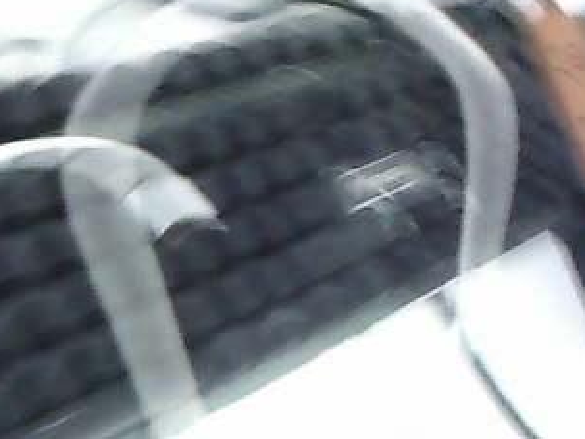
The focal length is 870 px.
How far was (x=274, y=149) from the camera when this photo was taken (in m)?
0.35

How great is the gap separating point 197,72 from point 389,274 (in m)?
0.11

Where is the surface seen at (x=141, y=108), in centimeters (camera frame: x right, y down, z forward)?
(-5.7, -4.2, 32.6)

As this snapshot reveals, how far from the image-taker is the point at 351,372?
1.229 feet

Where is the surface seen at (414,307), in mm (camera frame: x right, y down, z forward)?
(56, 40, 407)

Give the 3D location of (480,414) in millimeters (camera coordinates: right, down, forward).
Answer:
(84, 88, 404)

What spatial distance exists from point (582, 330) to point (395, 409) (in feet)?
0.43

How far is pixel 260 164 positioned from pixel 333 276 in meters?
0.05

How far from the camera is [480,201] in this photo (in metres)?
0.41

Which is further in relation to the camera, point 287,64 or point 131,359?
point 287,64

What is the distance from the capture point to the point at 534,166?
0.43 meters

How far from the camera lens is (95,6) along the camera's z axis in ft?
1.22

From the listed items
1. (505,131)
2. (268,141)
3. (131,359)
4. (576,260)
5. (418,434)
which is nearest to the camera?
(131,359)

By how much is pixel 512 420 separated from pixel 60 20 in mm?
270

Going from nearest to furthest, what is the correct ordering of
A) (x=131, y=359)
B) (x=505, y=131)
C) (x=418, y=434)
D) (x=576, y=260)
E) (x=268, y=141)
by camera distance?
(x=131, y=359)
(x=268, y=141)
(x=418, y=434)
(x=505, y=131)
(x=576, y=260)

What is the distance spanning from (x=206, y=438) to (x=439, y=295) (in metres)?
0.14

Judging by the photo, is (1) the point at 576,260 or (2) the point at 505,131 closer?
(2) the point at 505,131

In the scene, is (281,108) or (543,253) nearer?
(281,108)

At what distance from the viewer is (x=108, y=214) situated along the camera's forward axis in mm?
298

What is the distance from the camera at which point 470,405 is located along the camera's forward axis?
0.40 m

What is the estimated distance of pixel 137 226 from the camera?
0.30 metres

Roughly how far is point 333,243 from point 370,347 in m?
0.06

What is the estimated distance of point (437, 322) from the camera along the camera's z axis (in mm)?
411
